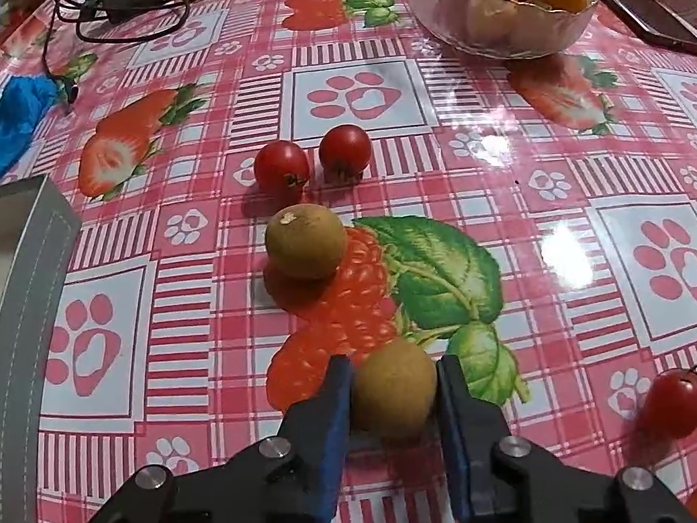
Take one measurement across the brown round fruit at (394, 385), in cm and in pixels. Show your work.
Physical size: about 2.7 cm
Edge pixels: (394, 339), (394, 438)
Size in the image = 438 - 339 = 99 px
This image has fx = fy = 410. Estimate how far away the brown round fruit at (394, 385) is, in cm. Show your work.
Distance = focal length * physical size / size in the image = 410 * 2.7 / 99 = 11.2 cm
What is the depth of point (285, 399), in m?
0.123
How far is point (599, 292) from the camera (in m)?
0.142
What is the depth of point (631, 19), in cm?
26.6
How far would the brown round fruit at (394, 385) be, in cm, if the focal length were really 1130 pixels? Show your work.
Distance = focal length * physical size / size in the image = 1130 * 2.7 / 99 = 30.8 cm
